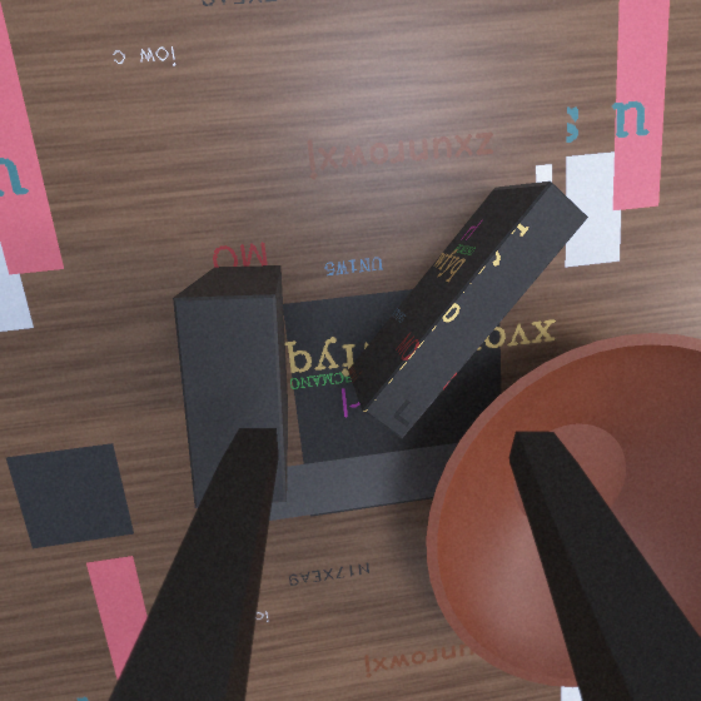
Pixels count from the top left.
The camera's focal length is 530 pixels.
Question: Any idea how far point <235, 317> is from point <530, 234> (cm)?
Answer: 9.8

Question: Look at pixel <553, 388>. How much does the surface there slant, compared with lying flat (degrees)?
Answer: 39

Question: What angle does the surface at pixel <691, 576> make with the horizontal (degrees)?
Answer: 42

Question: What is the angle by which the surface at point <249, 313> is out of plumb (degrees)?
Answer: 90

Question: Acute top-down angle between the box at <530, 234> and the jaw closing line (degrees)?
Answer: 52

